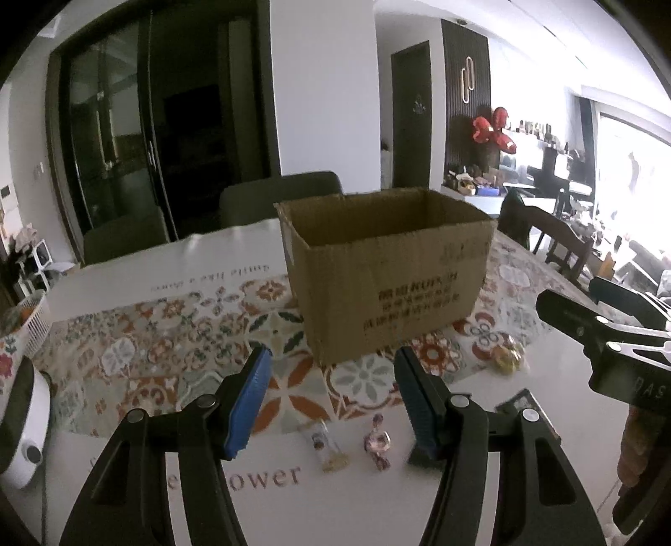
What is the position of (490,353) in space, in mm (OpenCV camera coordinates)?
(201, 87, 277)

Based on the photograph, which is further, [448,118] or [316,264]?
[448,118]

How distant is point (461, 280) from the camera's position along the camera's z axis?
0.909 feet

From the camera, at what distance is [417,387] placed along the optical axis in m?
0.09

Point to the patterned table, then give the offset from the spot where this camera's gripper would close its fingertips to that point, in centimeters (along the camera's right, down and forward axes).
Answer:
(168, 349), offset (-23.8, 5.8, 18.1)

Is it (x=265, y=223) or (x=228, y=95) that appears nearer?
(x=265, y=223)

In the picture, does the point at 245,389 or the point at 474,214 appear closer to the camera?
the point at 245,389

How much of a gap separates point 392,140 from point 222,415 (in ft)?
12.46

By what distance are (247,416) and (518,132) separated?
356.5 centimetres

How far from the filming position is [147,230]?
0.62m

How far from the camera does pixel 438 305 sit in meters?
0.29

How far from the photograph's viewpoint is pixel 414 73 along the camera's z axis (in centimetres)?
219.3

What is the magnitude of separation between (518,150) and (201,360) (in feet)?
11.79

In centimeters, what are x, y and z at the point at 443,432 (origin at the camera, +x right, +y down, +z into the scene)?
(3.5, 4.6, 6.6)

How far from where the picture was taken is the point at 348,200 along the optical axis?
1.093 ft

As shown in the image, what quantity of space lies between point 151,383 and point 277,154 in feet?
4.20

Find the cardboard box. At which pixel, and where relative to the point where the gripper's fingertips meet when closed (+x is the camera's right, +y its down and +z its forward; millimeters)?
[388,273], offset (52, -46, 103)

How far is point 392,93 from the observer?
9.041 feet

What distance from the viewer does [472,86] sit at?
5.670ft
